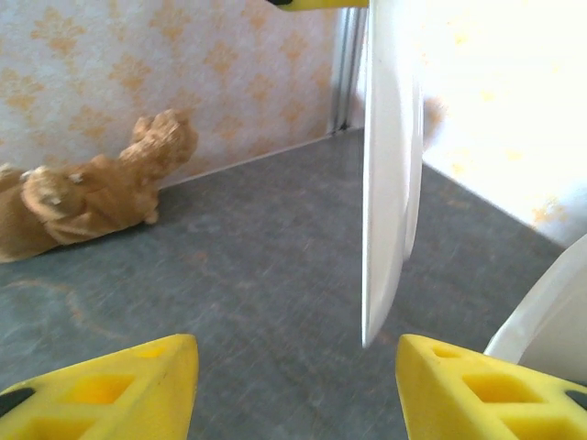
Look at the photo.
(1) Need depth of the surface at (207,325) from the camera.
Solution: 0.38 m
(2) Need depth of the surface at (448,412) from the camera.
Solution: 0.06 m
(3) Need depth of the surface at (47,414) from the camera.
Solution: 0.06 m
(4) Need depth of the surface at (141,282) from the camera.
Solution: 0.43 m
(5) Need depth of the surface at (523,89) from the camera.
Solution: 0.47 m
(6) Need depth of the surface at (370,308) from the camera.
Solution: 0.12 m
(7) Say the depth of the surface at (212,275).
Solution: 0.44 m
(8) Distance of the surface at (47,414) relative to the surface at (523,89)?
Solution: 0.57 m
